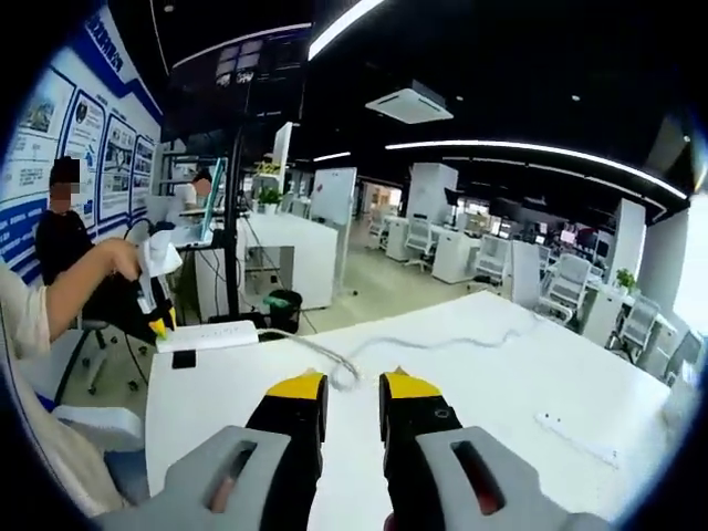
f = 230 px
depth from camera for the table seen at x=497, y=377 -> The distance from the camera to the table seen at x=497, y=377 is 38.8 centimeters.
Where along the depth axis is pixel x=524, y=261, counting from the camera? -> Pixel x=524, y=261 has a depth from the camera of 106.5 centimeters.
